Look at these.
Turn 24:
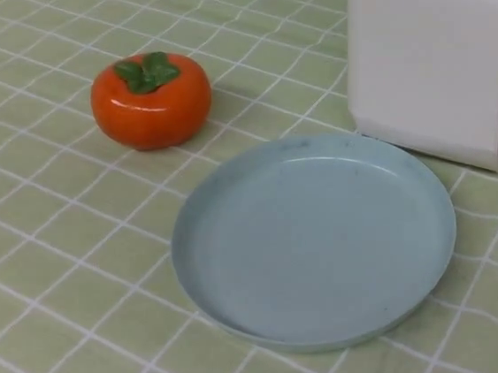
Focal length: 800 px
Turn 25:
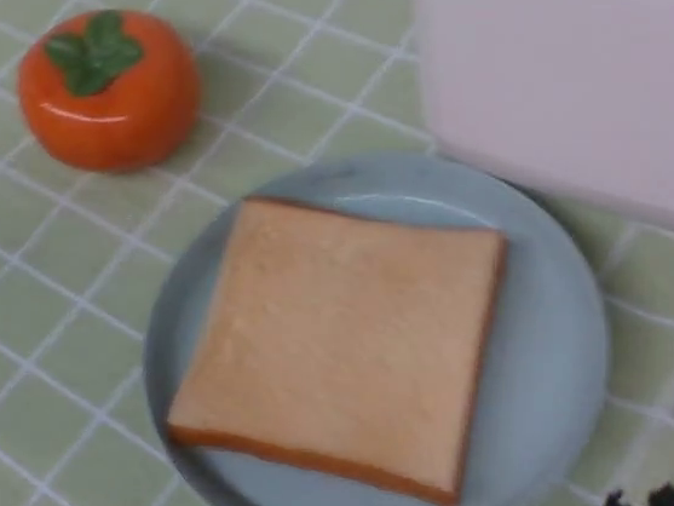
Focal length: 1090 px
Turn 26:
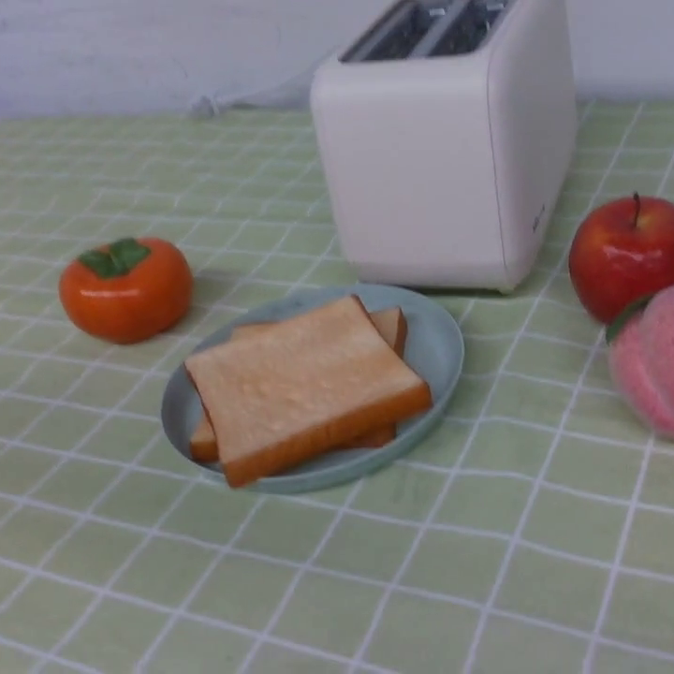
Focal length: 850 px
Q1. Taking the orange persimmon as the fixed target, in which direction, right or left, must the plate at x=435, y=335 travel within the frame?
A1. left

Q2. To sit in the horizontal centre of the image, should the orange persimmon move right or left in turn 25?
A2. right

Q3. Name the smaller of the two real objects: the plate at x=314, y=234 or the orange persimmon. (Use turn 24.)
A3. orange persimmon

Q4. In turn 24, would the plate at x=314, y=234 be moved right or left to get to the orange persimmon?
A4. left

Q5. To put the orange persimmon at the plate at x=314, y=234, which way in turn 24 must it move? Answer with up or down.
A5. down

